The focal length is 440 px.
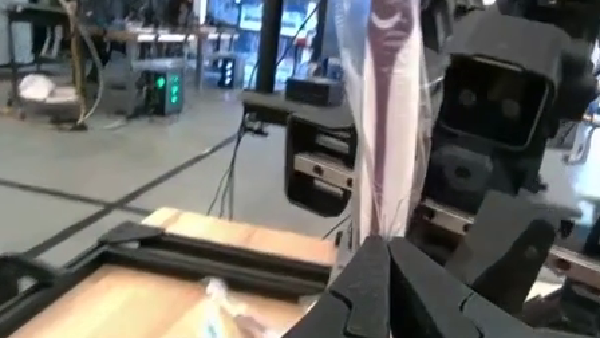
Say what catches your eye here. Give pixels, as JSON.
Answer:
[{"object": "toothbrush", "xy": [379, 78]}]

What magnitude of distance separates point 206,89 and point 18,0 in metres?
2.005

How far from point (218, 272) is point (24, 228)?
2270 millimetres

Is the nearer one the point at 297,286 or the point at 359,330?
the point at 359,330

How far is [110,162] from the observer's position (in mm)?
3395

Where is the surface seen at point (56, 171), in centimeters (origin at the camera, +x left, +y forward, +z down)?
(165.7, 313.6, 1.6)

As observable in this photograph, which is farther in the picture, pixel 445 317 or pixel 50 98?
pixel 50 98

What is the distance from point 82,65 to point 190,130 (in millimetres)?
1121

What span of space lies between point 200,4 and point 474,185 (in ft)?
17.962

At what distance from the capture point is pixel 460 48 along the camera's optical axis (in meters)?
0.173

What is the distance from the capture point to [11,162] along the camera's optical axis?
10.406 ft

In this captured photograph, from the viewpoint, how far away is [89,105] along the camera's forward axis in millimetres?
4266

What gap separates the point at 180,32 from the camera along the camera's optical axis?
5102 millimetres

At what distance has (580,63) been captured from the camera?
182mm

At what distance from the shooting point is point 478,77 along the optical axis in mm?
178

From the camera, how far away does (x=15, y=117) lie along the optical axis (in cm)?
415.9

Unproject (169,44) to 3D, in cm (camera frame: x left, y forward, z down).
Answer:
(144.5, 502.4, -138.3)

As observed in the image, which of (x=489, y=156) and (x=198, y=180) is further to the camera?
(x=198, y=180)
